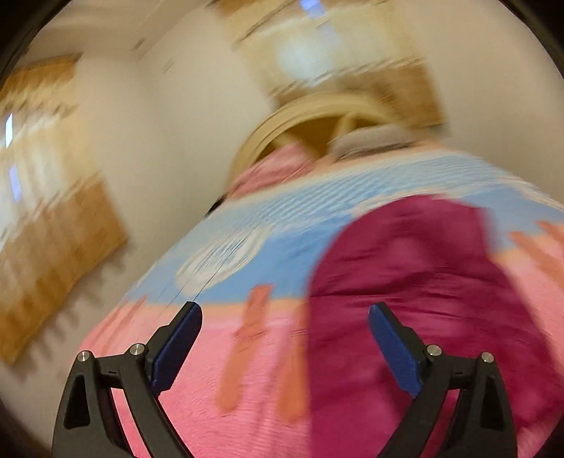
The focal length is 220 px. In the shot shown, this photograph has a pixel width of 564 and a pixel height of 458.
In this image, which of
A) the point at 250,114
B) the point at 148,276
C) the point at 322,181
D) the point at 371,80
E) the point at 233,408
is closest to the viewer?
the point at 233,408

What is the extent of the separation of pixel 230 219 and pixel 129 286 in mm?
1121

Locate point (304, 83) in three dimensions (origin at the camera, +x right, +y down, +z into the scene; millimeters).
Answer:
(167, -1298, 1421)

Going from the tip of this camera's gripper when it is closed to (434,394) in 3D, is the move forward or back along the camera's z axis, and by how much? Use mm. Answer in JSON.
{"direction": "back", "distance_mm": 90}

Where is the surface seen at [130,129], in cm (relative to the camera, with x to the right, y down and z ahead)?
(-147.0, -108.7, 148.1)

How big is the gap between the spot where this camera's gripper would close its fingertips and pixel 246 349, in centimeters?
21.9

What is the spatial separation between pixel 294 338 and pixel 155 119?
8.358 feet

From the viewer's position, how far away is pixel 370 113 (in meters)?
1.385

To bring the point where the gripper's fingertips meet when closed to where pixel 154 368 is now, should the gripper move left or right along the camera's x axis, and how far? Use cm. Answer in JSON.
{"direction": "left", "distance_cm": 4.5}

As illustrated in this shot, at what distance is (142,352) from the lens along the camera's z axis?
61 millimetres

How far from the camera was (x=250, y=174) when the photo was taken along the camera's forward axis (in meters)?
1.435

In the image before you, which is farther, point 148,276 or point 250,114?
point 250,114

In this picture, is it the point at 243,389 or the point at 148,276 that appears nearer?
the point at 243,389

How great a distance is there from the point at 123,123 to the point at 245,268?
2.048 m

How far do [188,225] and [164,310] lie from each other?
184.8cm

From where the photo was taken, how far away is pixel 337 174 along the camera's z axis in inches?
41.01

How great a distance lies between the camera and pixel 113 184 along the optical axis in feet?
4.377

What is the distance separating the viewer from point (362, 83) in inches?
50.82

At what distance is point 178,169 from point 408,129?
7.370ft

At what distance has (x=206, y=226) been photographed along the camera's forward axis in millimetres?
1092

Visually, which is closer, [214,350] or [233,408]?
[233,408]

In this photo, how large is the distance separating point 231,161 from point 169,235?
927 millimetres

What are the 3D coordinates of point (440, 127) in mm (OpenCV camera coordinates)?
(1334, -990, 1297)

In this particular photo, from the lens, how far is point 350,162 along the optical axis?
4.063 feet

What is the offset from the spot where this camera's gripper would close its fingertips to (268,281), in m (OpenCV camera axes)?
(-0.031, 0.044, 0.308)

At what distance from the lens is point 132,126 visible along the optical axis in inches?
58.94

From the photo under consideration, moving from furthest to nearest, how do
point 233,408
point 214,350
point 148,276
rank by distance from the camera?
point 148,276 > point 214,350 > point 233,408
